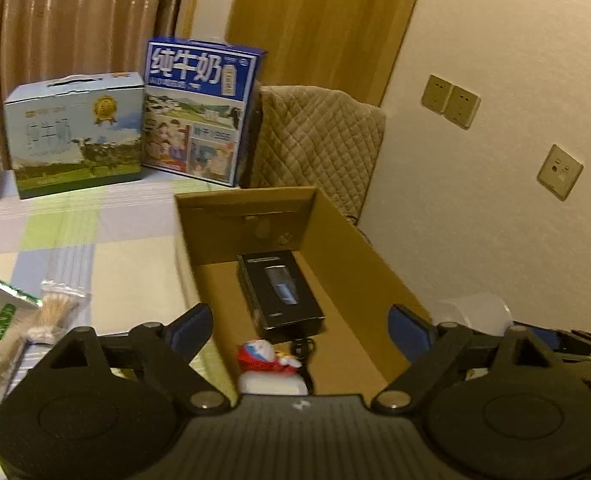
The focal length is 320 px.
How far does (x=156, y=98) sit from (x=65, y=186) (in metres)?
0.25

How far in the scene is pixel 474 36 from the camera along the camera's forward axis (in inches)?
22.45

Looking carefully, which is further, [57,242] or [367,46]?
[367,46]

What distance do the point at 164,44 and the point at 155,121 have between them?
0.16m

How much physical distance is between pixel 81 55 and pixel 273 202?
4.299 ft

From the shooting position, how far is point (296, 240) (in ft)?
1.72

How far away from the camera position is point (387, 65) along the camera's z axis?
0.80 meters

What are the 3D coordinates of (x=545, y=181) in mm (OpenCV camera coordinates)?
(525, -118, 510)

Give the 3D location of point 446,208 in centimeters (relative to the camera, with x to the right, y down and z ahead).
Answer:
(38.8, -7.9, 75.8)

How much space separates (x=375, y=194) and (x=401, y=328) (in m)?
0.90

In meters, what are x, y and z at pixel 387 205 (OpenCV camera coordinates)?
(0.279, -0.105, 0.939)

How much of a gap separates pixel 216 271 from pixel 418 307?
290mm

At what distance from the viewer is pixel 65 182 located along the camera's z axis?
49.5 centimetres

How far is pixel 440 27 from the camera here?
2.112 feet

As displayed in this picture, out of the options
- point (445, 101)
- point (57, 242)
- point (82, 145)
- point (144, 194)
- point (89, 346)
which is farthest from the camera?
point (445, 101)

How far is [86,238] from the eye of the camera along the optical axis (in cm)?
44.3

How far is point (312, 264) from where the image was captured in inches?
20.25

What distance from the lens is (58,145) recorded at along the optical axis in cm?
44.4

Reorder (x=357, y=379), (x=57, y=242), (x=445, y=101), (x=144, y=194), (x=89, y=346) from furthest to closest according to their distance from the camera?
(x=445, y=101)
(x=144, y=194)
(x=57, y=242)
(x=357, y=379)
(x=89, y=346)

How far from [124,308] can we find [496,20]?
3.057 feet

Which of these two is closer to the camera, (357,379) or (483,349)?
(483,349)

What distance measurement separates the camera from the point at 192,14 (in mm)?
756

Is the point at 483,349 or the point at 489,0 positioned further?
the point at 489,0
